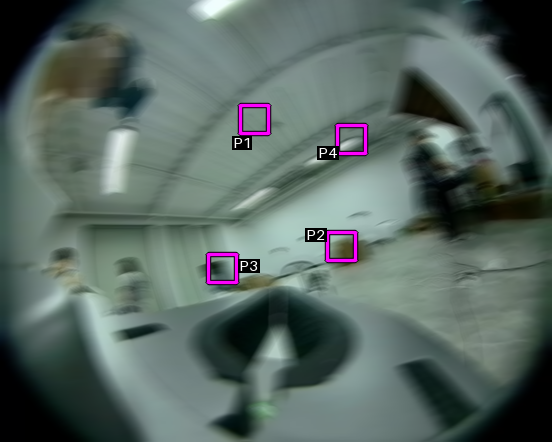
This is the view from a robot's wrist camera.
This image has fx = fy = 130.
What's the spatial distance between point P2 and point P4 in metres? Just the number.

2.52

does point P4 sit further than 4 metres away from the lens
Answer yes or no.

no

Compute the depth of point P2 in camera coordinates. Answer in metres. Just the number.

2.97

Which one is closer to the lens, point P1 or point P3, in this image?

point P1

